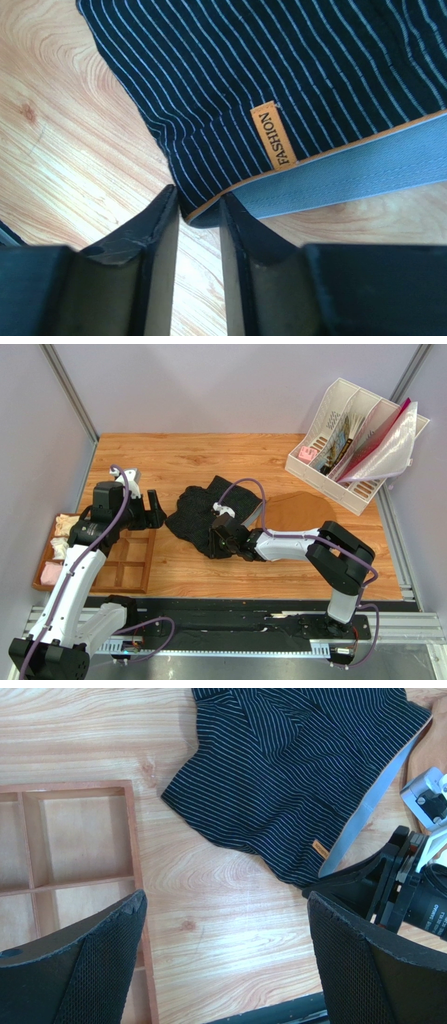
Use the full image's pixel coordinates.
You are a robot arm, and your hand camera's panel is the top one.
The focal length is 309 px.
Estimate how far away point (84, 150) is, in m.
0.200
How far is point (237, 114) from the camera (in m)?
0.133
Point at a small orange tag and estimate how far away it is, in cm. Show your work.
Location: (274, 135)
Endpoints: (261, 104), (285, 168)
Apparent size = √((285 - 261)² + (168 - 104)²) = 68 px
Physical size ≈ 2.8 cm
Distance from the camera = focal length × physical size / apparent size = 309 × 2.8 / 68 = 12.7 cm
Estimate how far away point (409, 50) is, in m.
0.106
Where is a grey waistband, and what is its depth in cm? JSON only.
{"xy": [402, 156], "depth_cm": 11.6}
